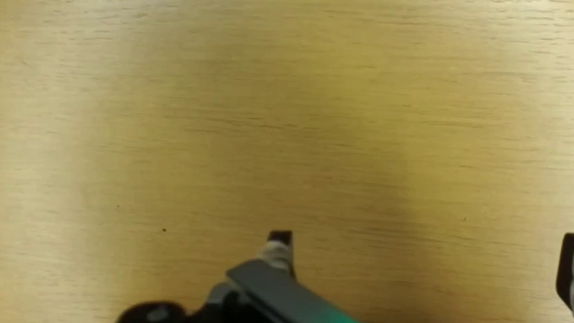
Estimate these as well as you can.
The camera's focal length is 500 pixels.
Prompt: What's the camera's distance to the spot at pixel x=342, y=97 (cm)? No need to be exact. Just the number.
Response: 30

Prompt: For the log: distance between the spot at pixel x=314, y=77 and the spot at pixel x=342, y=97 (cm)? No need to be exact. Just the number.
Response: 2

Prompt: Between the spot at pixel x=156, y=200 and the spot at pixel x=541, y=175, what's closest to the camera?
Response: spot at pixel x=541, y=175

